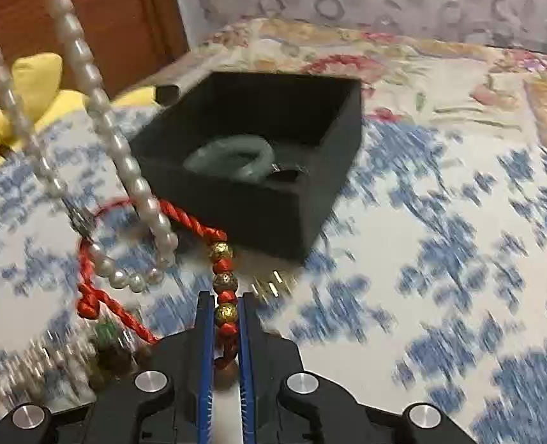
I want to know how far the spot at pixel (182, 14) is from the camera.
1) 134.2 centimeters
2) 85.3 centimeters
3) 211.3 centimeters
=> 3) 211.3 centimeters
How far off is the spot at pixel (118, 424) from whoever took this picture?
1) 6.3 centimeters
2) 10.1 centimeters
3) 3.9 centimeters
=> 1) 6.3 centimeters
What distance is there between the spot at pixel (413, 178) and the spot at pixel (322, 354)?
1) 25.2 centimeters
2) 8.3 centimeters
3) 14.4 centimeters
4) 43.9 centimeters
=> 3) 14.4 centimeters
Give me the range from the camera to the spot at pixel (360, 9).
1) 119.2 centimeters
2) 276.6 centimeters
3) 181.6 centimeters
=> 3) 181.6 centimeters
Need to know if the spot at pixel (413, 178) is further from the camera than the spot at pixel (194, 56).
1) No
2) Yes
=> 1) No
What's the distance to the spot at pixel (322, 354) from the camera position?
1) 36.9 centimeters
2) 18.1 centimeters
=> 2) 18.1 centimeters
